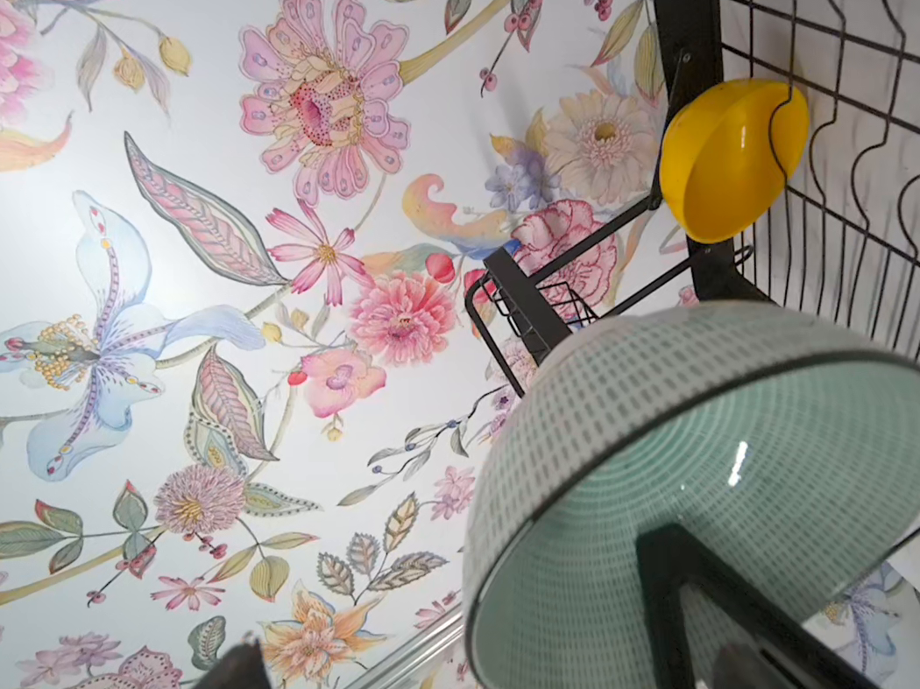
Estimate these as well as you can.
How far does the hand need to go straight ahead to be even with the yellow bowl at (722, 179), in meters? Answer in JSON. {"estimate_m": 0.387}
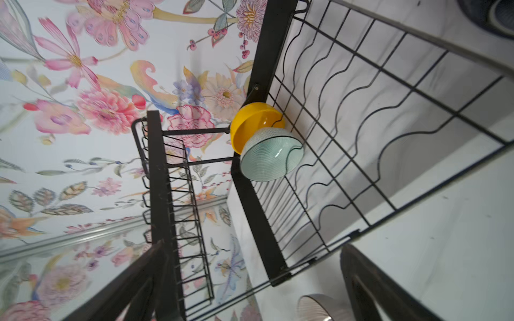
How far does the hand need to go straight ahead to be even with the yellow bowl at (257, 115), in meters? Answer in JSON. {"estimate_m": 0.250}
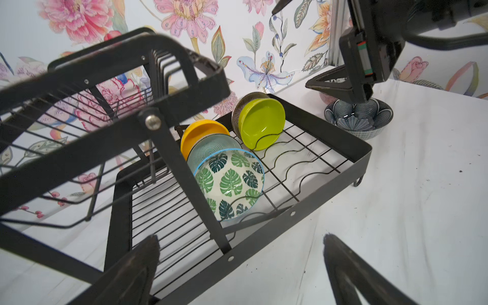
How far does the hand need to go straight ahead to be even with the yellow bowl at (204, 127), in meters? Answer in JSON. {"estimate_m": 0.268}
